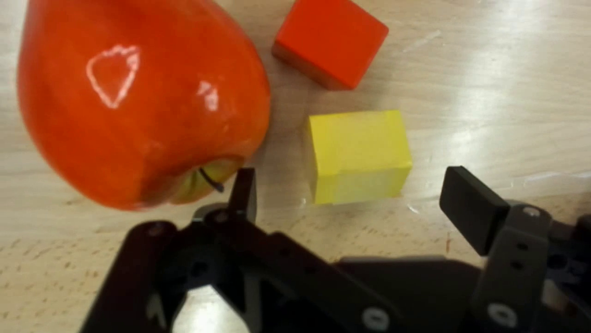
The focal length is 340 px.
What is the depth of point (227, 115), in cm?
10.7
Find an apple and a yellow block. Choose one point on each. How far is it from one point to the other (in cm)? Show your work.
Apple: pixel (142, 106), depth ≈ 9.2 cm
Yellow block: pixel (359, 150), depth ≈ 13.8 cm
Gap in the image plane ≈ 6.8 cm
Depth gap = 13.8 − 9.2 = 4.6 cm
Straight-line distance = √(gap in the image plane² + depth gap²) = √(6.8² + 4.6²) = 8.2 cm
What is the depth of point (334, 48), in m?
0.129
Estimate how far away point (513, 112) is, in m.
0.184
